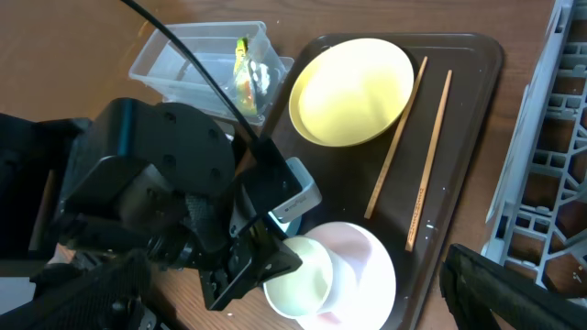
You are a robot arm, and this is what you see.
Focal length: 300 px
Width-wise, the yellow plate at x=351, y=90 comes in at 7 inches.
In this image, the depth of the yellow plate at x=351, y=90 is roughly 17 inches.
